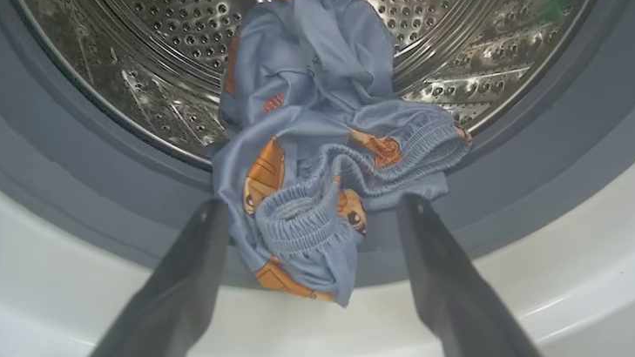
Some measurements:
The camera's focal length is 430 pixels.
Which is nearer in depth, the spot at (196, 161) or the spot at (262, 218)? The spot at (262, 218).
